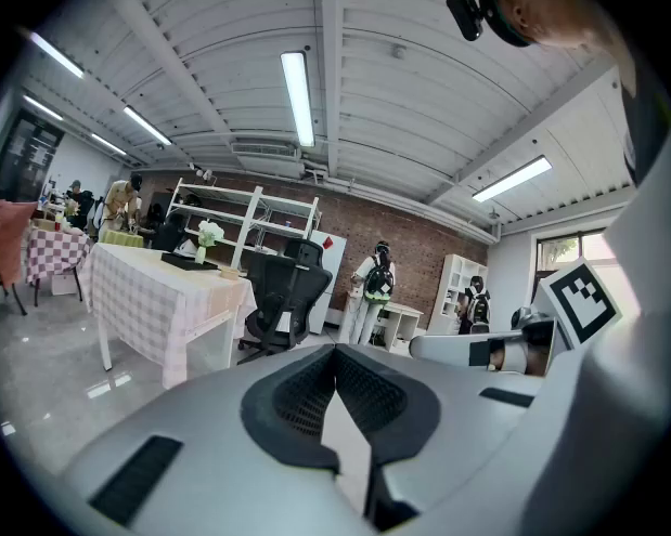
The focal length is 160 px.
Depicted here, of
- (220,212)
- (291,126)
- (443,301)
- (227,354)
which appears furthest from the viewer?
(443,301)

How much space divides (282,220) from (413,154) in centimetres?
243.9

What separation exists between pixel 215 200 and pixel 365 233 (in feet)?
10.688

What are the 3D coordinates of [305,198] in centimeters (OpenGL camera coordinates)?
(-58.2, 133.9, -297.6)

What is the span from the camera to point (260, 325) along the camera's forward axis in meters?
1.114

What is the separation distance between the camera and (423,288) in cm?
300.3

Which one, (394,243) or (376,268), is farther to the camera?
(394,243)

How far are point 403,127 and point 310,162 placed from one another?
1.604m

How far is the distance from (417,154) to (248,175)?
10.485 ft

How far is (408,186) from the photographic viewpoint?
276.0cm

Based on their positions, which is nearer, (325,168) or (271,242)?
(325,168)

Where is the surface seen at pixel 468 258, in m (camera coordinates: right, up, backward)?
(2.949, 0.209, -3.055)

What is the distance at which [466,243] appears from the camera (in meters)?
3.060

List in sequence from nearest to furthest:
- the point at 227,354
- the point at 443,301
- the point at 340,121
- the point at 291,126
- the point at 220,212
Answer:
the point at 227,354 → the point at 340,121 → the point at 291,126 → the point at 220,212 → the point at 443,301

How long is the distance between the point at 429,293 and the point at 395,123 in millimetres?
2938

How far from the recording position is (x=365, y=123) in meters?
1.655

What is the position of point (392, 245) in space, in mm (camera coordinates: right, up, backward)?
(1091, 432, -3002)

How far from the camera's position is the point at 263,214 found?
2874 millimetres

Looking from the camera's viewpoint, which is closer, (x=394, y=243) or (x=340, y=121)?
(x=340, y=121)

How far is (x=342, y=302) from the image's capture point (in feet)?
9.668

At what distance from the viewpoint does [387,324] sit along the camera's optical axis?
2692 millimetres

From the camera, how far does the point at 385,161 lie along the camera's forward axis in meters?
2.293

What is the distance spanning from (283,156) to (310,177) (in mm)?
697
